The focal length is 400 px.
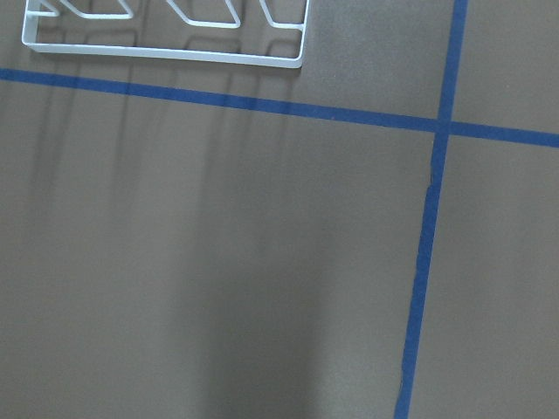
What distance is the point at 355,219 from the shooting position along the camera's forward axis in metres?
0.30

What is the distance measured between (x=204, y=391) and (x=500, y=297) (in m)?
0.23

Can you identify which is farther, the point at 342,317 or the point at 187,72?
the point at 187,72

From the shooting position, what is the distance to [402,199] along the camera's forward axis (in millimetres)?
301

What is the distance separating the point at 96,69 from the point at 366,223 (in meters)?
0.25

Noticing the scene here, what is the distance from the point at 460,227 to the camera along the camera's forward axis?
0.969 feet

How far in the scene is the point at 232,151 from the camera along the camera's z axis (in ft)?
1.04

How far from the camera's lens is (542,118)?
0.29 meters

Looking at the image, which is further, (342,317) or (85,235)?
(85,235)

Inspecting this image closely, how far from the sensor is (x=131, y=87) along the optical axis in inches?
12.86

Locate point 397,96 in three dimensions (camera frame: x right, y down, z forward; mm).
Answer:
(88, -84, 304)

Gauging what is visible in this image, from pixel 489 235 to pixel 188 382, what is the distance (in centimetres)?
25.2

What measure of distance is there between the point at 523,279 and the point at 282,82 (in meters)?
0.23

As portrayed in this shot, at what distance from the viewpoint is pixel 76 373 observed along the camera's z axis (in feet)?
1.05

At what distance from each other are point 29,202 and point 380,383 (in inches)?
12.31

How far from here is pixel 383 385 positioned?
29.6 cm

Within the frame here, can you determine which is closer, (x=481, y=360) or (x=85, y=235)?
(x=481, y=360)

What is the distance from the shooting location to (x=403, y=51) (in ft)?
1.00

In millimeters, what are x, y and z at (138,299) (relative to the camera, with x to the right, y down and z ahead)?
(-112, 72, 319)

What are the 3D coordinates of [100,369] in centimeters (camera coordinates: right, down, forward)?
(-14.2, 12.8, 31.9)

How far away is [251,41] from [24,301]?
27.8 cm
